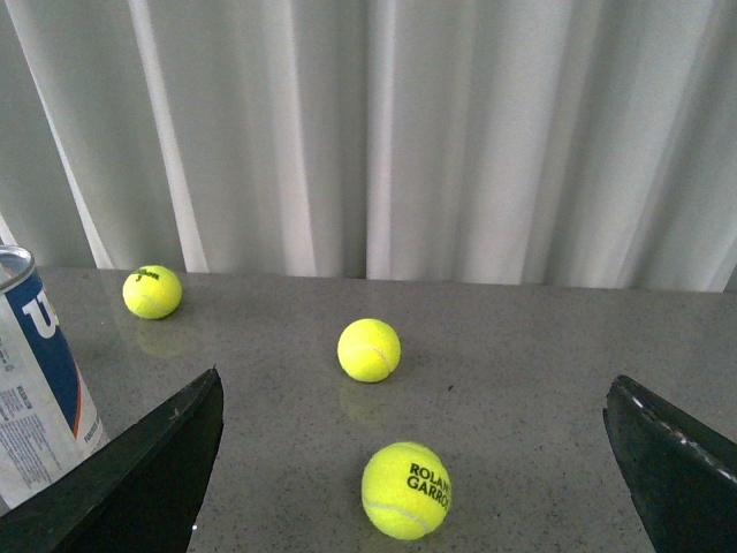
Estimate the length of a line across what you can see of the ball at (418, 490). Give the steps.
Real span ≈ 6.5 cm
Edges: (362, 490), (450, 490)
Span in the image = 450 − 362 = 88 px
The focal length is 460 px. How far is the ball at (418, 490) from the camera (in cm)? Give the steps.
Depth = focal length × real span ÷ span in the image = 460 × 6.5 ÷ 88 = 34.0 cm
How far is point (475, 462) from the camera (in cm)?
41.5
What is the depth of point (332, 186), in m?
0.64
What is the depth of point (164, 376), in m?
0.51
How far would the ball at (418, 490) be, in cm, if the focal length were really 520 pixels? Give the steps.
Depth = focal length × real span ÷ span in the image = 520 × 6.5 ÷ 88 = 38.4 cm
